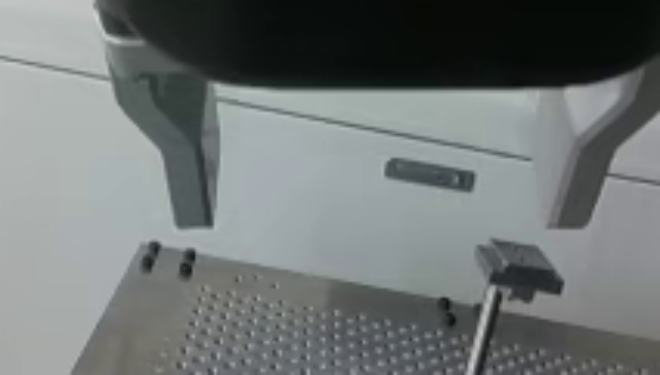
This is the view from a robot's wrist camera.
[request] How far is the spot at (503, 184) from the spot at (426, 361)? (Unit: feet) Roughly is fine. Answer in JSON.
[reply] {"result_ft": 2}
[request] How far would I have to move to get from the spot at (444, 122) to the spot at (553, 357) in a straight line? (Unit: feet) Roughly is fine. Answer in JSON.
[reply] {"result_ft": 2}
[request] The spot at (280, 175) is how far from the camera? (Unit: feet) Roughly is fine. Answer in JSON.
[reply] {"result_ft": 4}
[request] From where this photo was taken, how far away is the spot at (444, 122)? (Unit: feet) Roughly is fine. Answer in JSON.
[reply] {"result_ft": 4}
